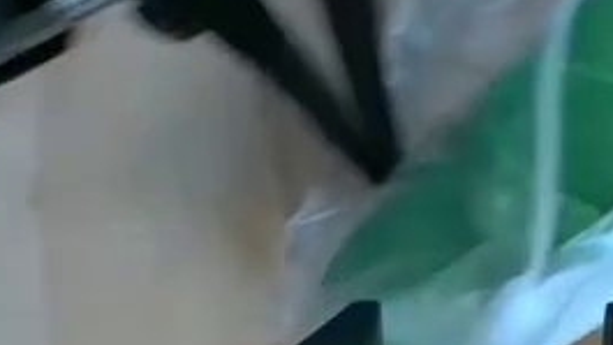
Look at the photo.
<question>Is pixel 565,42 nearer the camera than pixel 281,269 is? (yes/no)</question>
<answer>yes</answer>
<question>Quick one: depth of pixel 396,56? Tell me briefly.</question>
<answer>The estimated depth of pixel 396,56 from the camera is 9.2 in.</answer>
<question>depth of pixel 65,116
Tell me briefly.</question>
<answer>Pixel 65,116 has a depth from the camera of 11.7 in.</answer>
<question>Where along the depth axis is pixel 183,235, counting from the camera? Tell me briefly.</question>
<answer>Relative to the camera, pixel 183,235 sits at a depth of 9.7 in.</answer>
